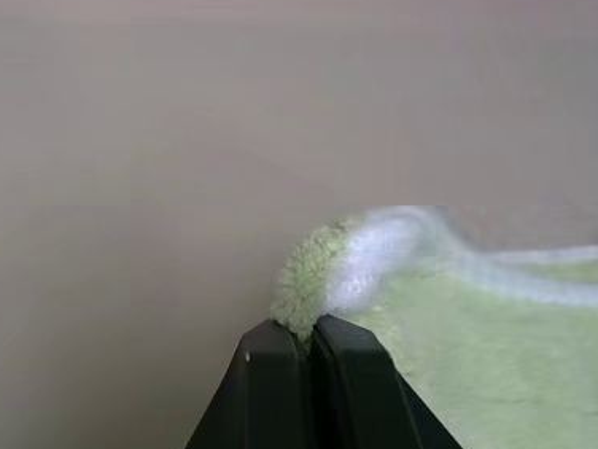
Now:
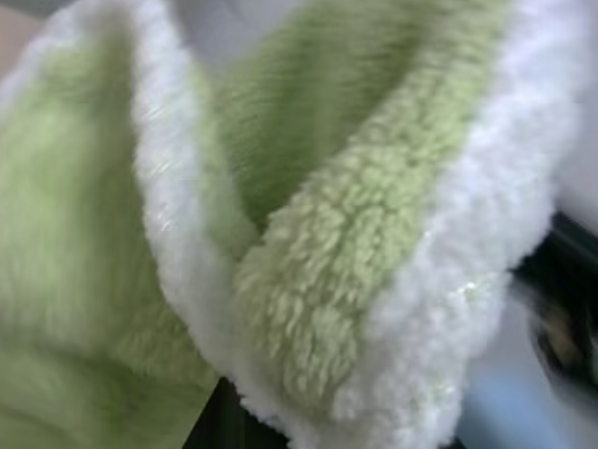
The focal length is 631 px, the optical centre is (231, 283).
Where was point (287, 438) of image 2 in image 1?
moved
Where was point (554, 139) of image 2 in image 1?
moved
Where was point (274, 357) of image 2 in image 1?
moved
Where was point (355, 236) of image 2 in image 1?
moved
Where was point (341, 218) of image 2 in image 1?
moved
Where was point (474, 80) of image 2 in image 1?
moved
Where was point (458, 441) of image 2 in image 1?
on the gripper
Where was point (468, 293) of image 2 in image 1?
moved
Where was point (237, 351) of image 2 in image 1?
moved
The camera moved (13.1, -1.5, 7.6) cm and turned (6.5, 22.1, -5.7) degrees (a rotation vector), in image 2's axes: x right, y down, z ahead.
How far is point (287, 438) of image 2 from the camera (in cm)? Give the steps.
In image 1: it moved, so can't triangulate
Depth: about 6.3 cm
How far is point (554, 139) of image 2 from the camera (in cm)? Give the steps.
In image 1: it moved, so can't triangulate
Depth: about 6.1 cm
